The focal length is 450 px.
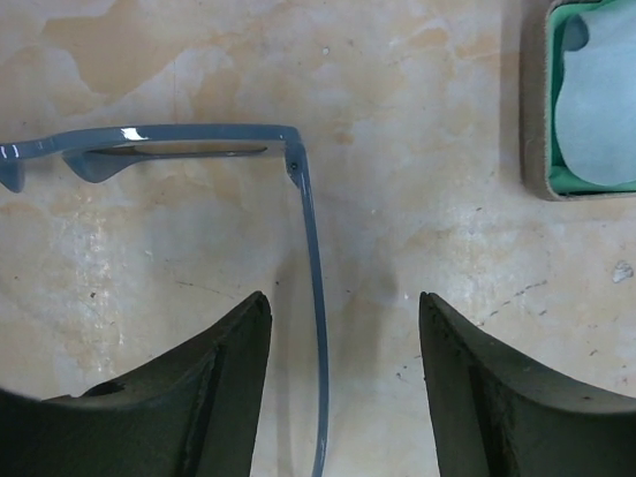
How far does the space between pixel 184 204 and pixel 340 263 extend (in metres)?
0.057

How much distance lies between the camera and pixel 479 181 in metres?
0.162

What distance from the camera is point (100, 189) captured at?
0.154 meters

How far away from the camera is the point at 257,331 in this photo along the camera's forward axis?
0.416 ft

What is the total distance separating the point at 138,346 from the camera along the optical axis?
0.160m

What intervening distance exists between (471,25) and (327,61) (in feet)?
0.173

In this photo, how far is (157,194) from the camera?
0.155 metres

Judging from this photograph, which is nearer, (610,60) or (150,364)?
(150,364)

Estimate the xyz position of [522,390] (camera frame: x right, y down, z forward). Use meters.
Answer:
(0.033, 0.024, 0.070)

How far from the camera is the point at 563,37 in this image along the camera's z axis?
0.465 feet

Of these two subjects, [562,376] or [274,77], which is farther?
[274,77]

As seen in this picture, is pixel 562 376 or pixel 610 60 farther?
pixel 610 60

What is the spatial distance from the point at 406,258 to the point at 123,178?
101 mm

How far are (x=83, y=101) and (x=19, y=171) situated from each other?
3.1cm

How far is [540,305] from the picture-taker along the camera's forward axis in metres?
0.169

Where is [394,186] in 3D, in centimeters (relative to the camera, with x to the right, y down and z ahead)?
(2.7, -1.9, 16.0)

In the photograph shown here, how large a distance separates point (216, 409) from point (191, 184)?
88 mm

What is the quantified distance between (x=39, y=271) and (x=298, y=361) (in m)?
0.094

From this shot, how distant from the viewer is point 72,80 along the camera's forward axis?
0.149 metres

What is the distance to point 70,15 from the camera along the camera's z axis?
5.80 inches

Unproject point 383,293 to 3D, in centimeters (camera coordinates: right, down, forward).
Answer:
(2.4, 2.0, 16.4)
